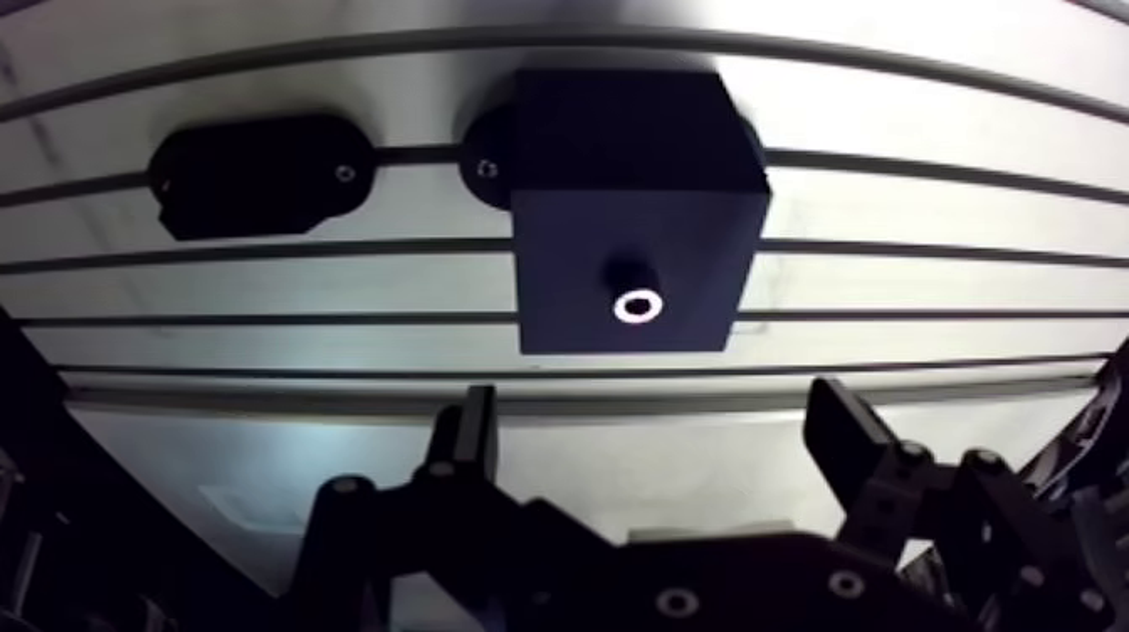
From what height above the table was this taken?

20.7 centimeters

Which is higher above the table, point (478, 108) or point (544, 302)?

point (544, 302)

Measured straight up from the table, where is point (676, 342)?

7.0 centimeters

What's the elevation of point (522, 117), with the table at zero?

3.3 centimeters

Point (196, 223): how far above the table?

2.8 centimeters

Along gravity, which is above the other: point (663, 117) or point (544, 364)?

point (663, 117)

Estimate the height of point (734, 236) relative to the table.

7.0 centimeters

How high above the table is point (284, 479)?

1.5 centimeters

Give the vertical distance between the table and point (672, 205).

7.0 centimeters

